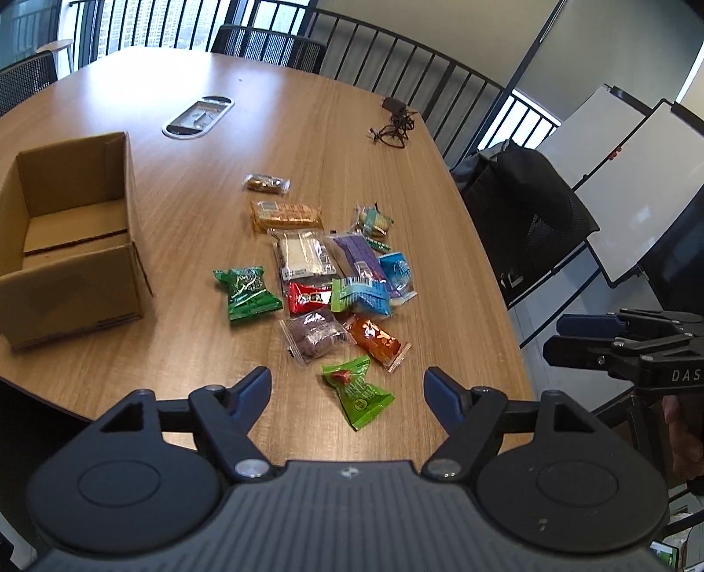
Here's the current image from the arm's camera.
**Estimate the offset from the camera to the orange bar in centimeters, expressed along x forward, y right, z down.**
(33.2, 2.9, 4.7)

